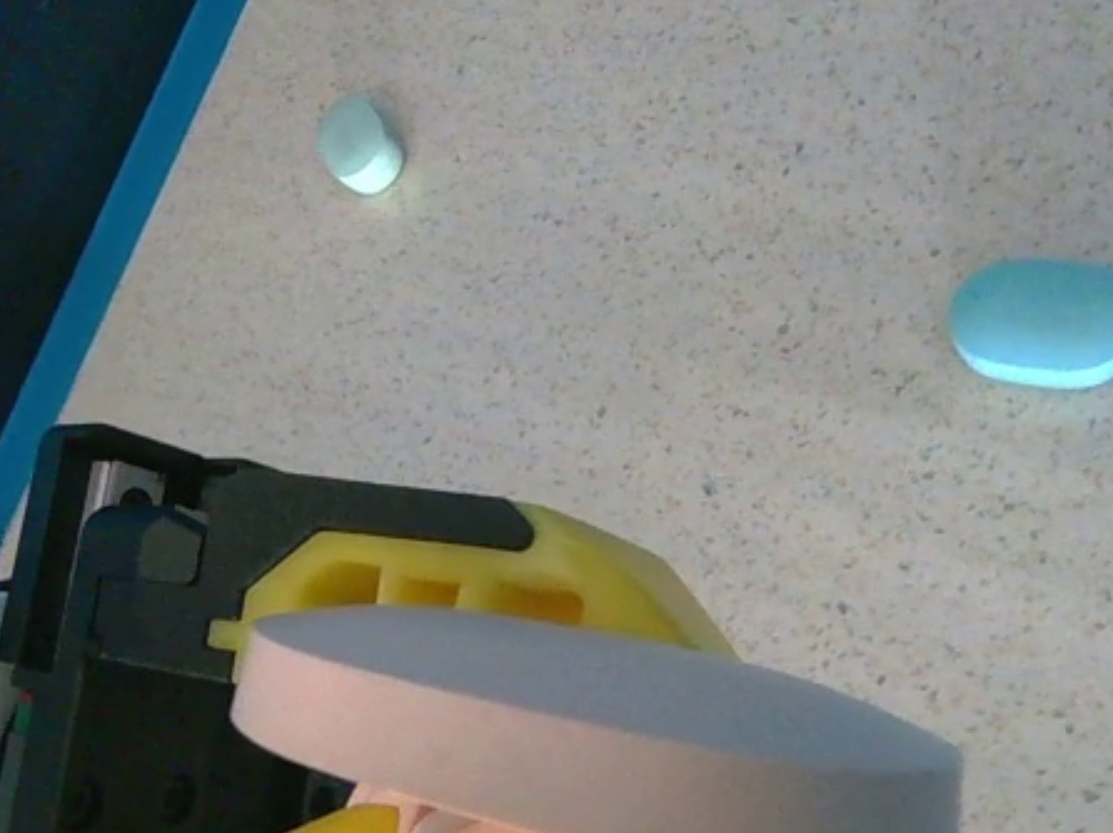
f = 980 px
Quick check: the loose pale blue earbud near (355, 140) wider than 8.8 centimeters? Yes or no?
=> No.
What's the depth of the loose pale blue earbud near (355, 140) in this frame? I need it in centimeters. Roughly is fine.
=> It's roughly 54 centimeters from the lens.
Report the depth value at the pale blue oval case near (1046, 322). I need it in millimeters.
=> I'd say 327 millimeters.
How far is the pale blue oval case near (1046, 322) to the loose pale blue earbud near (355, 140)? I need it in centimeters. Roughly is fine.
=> I'd say 36 centimeters.
